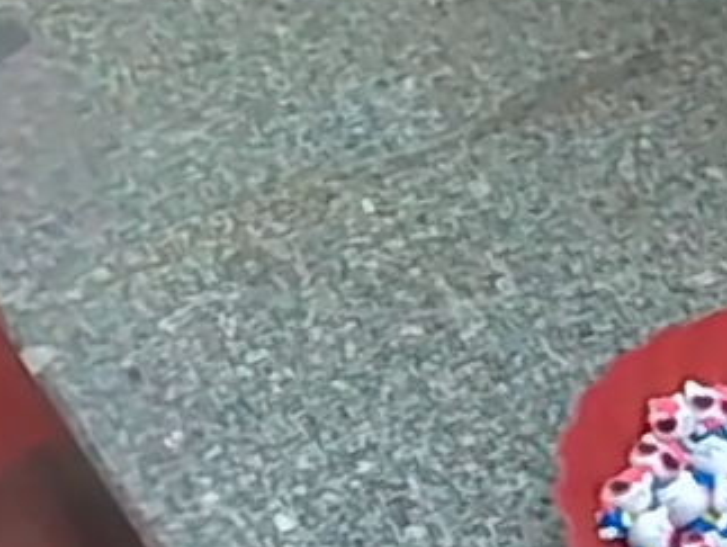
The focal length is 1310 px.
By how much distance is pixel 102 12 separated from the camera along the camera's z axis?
3.273 ft

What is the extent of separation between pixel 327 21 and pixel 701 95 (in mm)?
278

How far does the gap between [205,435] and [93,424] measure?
0.061 m

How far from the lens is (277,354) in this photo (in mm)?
721

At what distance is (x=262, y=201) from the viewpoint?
2.710 ft

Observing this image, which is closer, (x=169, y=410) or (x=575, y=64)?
(x=169, y=410)

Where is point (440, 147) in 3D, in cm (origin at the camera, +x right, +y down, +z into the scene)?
(5.0, -8.2, 86.2)

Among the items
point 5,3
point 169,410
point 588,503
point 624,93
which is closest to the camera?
point 588,503

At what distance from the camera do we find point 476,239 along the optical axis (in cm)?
79.1

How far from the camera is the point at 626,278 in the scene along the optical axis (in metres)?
0.759

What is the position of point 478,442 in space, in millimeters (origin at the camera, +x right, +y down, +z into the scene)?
(59, 87, 666)

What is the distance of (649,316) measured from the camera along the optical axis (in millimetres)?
733

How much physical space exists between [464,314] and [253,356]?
0.121 m

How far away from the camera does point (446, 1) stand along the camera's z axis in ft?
3.289

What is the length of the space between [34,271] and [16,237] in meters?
0.037

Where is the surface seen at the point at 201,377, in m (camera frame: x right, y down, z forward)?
(-0.087, 0.056, 0.708)

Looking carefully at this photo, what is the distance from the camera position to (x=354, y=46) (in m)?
0.957

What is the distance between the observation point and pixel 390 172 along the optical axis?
0.846 m

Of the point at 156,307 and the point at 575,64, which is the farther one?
the point at 575,64

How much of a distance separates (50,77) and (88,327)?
0.868 feet

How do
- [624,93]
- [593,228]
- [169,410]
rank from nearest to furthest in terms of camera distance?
[169,410]
[593,228]
[624,93]

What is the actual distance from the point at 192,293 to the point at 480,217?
18.2 centimetres

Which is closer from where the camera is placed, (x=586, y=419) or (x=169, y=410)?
(x=586, y=419)
